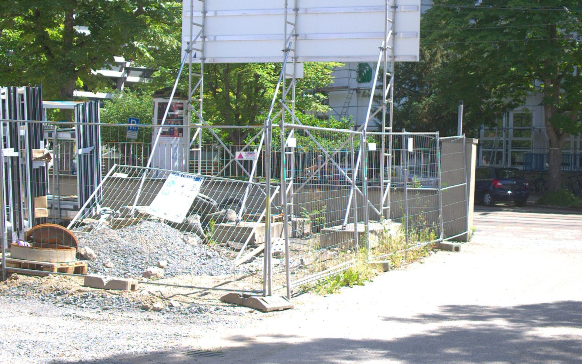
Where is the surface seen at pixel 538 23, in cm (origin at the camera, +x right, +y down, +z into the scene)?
(856, -530, 3570)

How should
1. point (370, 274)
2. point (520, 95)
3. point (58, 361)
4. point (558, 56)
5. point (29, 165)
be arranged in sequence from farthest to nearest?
point (520, 95) > point (558, 56) > point (29, 165) > point (370, 274) > point (58, 361)

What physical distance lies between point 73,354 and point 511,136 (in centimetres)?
4557

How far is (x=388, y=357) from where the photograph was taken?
28.6ft

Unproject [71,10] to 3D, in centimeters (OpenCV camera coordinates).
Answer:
(-537, -412, 2566)

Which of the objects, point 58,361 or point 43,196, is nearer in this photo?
point 58,361

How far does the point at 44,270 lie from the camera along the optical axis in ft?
42.0

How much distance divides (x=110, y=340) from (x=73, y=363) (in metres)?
0.91

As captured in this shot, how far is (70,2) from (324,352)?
18.5 meters

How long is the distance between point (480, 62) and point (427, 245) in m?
24.3

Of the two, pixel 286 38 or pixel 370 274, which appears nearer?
pixel 370 274

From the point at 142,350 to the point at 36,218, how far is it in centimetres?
703

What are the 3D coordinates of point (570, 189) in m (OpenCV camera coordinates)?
(10.61, 0.41, 39.18)

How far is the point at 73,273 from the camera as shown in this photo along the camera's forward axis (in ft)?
41.2

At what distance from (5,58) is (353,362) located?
55.2 metres

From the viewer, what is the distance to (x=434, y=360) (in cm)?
855

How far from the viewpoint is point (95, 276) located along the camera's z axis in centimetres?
1300

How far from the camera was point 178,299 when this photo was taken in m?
11.2

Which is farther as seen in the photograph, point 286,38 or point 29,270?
point 286,38

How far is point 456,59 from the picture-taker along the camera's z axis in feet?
145

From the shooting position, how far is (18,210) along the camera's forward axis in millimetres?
15000

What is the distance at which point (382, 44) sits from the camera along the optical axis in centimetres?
1990

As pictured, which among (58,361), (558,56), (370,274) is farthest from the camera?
(558,56)
